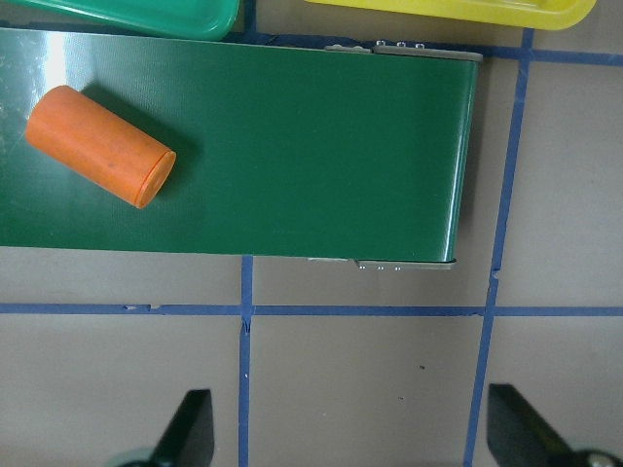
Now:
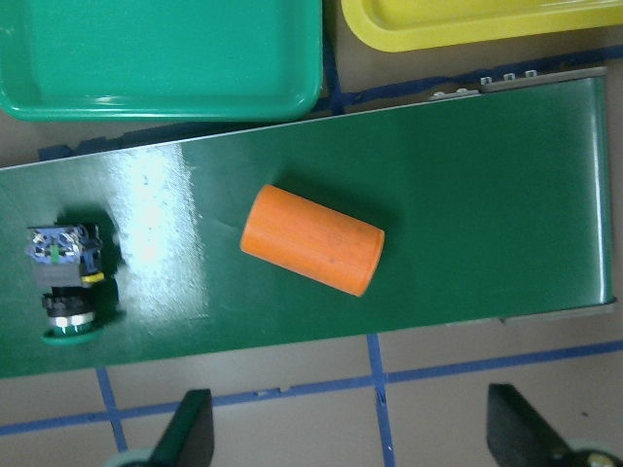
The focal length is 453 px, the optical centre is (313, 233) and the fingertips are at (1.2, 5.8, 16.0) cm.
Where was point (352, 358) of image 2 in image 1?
[225, 286]
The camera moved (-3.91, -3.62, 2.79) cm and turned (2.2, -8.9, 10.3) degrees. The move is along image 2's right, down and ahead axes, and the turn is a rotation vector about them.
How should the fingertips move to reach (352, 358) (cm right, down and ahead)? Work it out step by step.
Match in image 1: (225, 286)
Lens distortion: small
With the camera's turn undone = (225, 286) rotated by (-2.2, 8.9, -10.3) degrees = (308, 311)
Parallax in y = 311 − 358 = -47 px
Pixels from centre = 311 − 233 = 78 px
Depth = (focal length × move down − pixels from centre × move ahead) / parallax = (453 × (-3.62) − 78 × 2.79) / (-47) = (-1639.86 − 217.62) / (-47) = -1857.48 / (-47) = 39.5 cm
Right of the camera = (x − centre x) × depth / focal length = (352 − 313) × 39.5 / 453 = 3.4 cm
Down from the camera = (y − centre y) × depth / focal length = (358 − 233) × 39.5 / 453 = 10.9 cm
From the fingertips = (right, down, depth) − fingertips = (3.4, 10.9, 39.5) − (1.2, 5.8, 16.0) = (2.2, 5.1, 23.5) cm
Would the fingertips close on that exact spot? no
